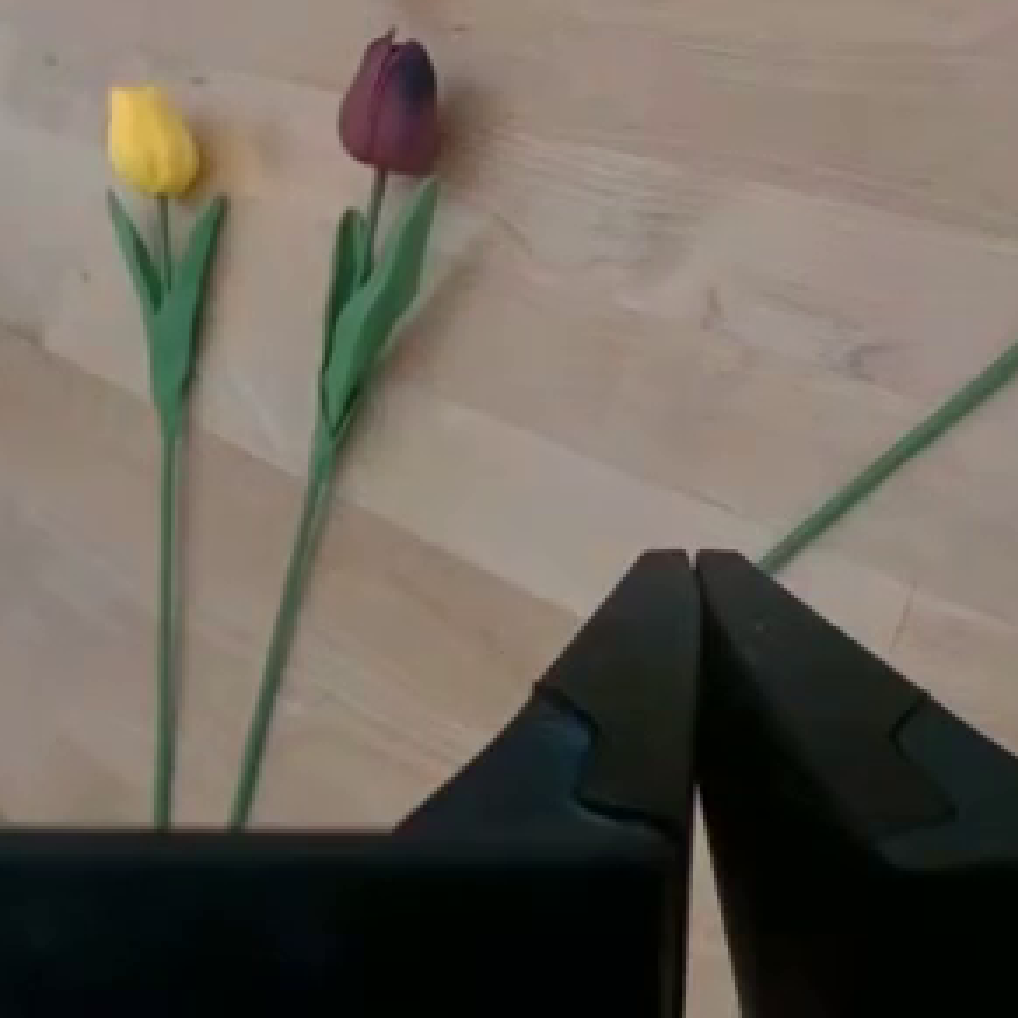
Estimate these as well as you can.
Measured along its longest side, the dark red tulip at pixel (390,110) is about 4.5 cm.
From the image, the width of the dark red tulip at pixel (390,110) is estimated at 3.1 cm.
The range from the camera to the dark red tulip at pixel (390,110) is 37.7 cm.
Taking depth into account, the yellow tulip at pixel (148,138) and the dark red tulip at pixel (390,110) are 12.9 cm apart.
